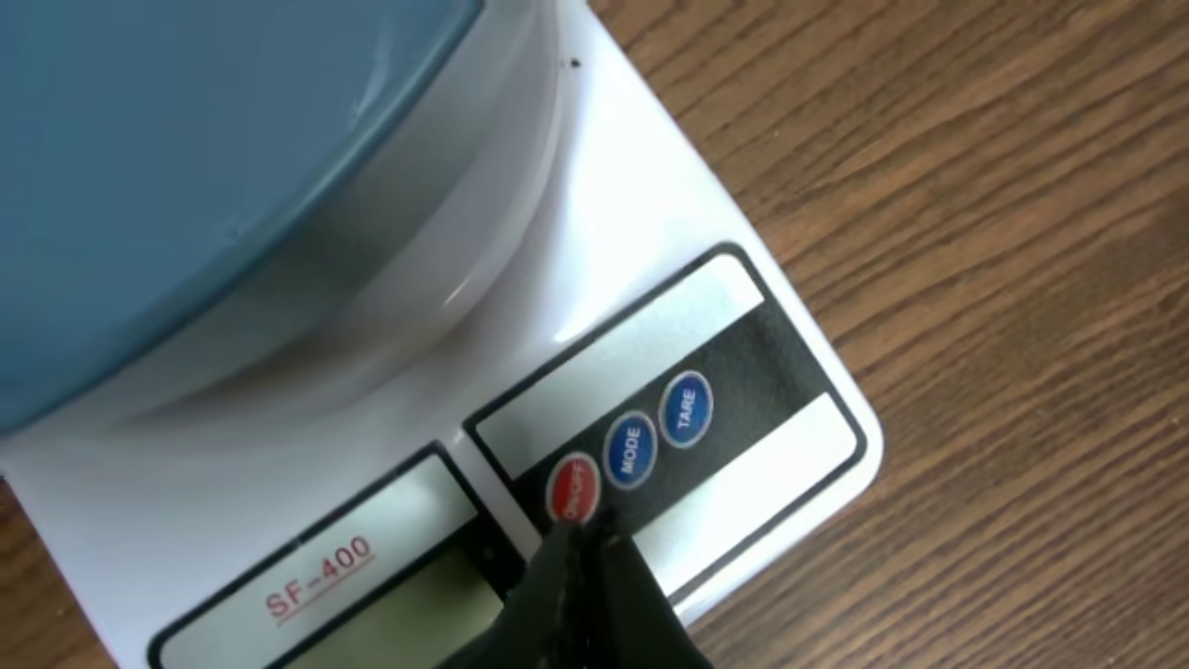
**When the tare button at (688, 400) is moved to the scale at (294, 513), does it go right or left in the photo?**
Left

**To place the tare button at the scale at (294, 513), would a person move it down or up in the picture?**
Down

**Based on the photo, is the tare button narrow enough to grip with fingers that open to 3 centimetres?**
Yes

